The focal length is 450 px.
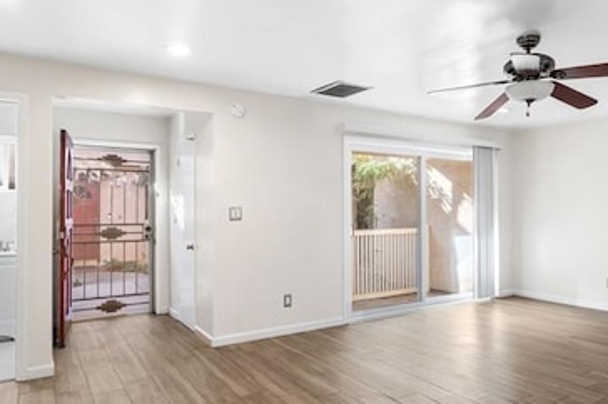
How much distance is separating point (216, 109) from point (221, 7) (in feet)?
5.66

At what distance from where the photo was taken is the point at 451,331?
4.63m

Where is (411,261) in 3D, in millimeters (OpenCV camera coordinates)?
(1424, 772, 5817)

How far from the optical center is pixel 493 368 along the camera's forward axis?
3.49 meters

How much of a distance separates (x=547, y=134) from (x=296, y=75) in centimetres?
411

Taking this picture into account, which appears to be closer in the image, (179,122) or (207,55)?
(207,55)

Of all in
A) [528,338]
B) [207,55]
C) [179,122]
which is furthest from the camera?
[179,122]

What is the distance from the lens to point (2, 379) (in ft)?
11.8

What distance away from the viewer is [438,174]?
240 inches

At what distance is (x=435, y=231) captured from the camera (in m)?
6.16

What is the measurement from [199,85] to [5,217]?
8.77 ft

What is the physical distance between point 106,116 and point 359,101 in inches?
115

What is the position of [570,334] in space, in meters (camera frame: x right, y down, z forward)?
(2.71, 1.34, 4.38)

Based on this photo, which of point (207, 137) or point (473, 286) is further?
point (473, 286)

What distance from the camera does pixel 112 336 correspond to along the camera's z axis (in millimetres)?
4721

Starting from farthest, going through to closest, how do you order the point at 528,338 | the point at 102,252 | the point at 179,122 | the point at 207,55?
the point at 102,252
the point at 179,122
the point at 528,338
the point at 207,55

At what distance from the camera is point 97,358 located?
4017 millimetres

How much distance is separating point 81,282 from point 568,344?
253 inches

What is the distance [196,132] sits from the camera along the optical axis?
477 centimetres

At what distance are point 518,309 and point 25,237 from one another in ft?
17.4

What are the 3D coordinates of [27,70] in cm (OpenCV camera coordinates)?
(-205, -98, 359)

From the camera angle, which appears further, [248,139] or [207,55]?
[248,139]

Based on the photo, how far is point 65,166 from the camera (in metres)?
4.50
